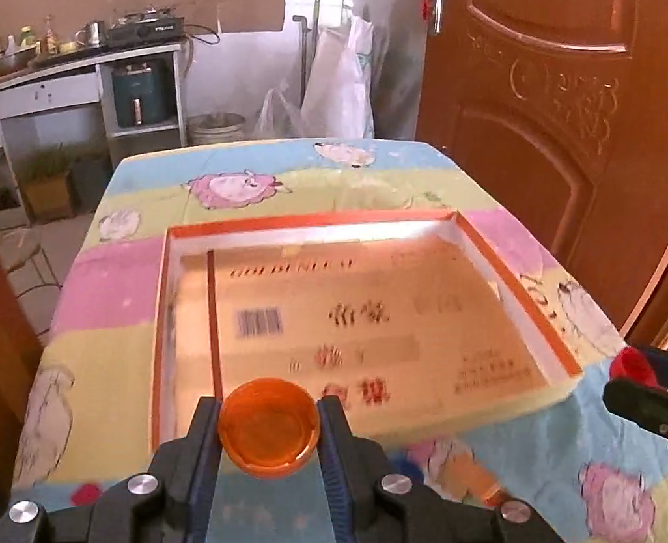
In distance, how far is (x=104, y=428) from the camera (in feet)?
0.69

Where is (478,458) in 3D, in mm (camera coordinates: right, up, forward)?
(99, -118, 230)

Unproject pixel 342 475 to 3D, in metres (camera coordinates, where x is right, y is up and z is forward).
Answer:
(0.003, -0.043, 0.078)

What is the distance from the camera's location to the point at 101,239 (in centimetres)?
37.6

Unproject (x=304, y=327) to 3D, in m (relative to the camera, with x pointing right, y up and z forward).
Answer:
(-0.022, -0.042, 0.297)

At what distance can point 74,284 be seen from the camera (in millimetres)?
316

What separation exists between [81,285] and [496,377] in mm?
367

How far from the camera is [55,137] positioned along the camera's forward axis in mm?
1563

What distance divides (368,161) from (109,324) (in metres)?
0.45

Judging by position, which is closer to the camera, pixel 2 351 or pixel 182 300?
pixel 2 351

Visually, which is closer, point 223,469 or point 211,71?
point 223,469

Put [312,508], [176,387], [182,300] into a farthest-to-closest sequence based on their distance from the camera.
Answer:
[182,300] → [176,387] → [312,508]

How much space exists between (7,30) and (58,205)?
3.580ft

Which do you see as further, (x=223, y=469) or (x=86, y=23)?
(x=86, y=23)

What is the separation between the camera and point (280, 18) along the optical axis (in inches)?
70.32

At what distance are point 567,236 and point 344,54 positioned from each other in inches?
41.56

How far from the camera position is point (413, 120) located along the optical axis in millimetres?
1582

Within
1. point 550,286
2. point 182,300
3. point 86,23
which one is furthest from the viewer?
point 86,23

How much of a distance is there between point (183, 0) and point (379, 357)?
6.778 ft

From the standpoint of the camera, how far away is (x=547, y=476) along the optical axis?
219mm

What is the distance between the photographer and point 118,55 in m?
1.23

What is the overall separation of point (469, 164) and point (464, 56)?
0.28 metres

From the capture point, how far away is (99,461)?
0.19 m
